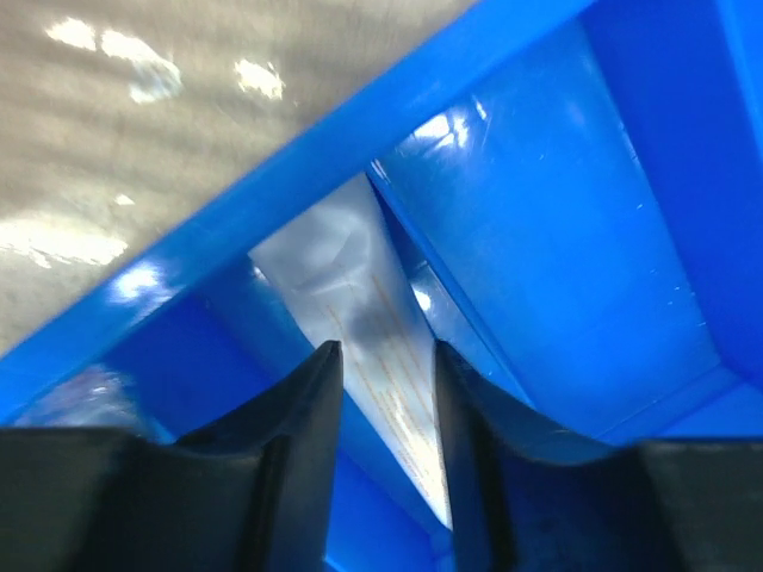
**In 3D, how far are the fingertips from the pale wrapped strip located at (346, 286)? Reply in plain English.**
My estimate: 24 mm.

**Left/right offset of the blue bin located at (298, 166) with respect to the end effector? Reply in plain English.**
Just about 14 mm left.

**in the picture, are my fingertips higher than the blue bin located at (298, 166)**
No.

